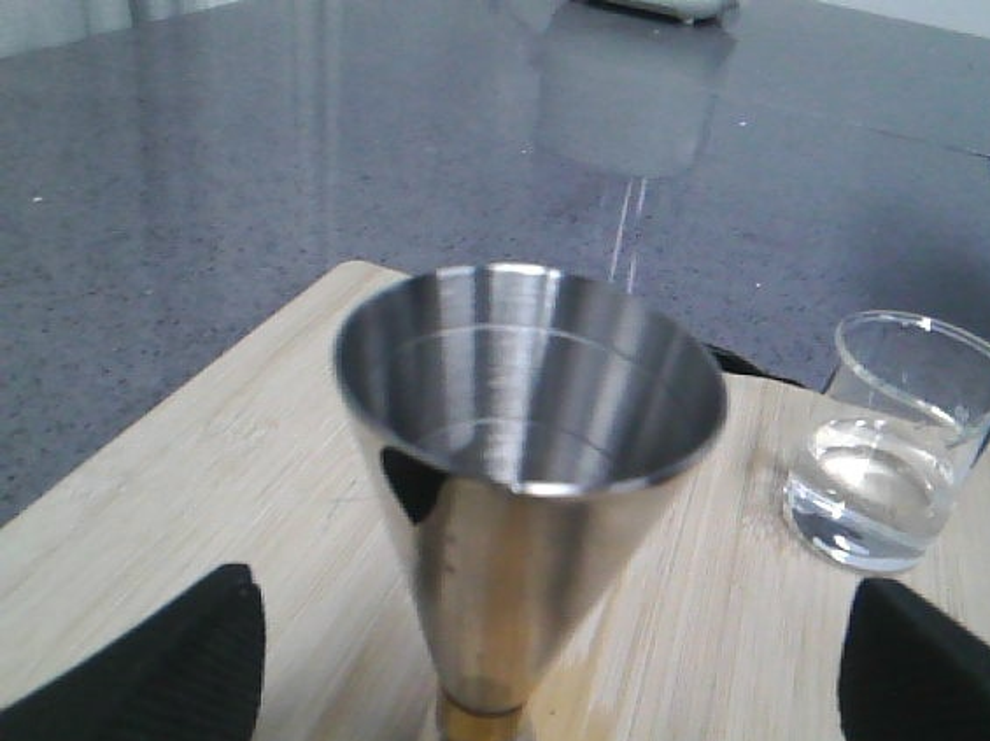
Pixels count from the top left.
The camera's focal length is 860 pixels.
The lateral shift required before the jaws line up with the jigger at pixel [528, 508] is 0.3 cm left.
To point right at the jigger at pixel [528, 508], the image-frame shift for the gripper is up.
